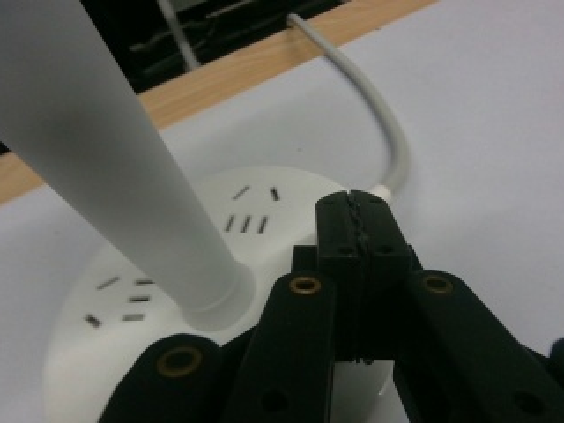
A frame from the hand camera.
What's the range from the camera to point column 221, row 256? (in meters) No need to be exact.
0.10 meters
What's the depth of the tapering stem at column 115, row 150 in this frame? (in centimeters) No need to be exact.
7 centimeters
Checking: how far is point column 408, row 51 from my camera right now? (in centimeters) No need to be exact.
23 centimeters
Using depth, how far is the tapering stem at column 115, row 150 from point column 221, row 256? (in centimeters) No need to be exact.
4 centimeters
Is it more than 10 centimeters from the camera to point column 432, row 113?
Yep
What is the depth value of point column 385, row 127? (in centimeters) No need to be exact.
19 centimeters
